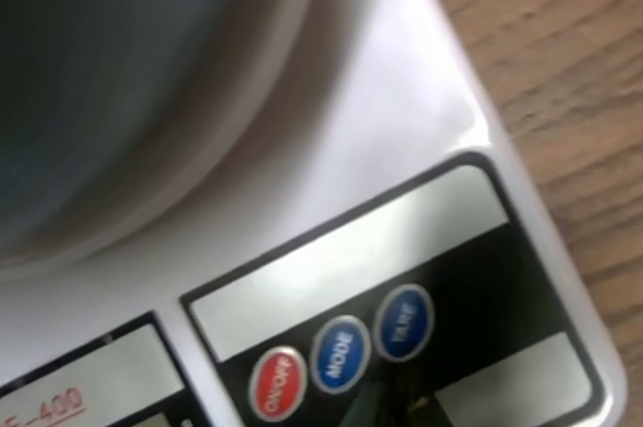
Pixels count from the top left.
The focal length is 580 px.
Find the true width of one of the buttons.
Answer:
About 1.1cm.
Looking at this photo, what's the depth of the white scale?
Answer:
About 11.2cm.
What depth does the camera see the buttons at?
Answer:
About 11.4cm.
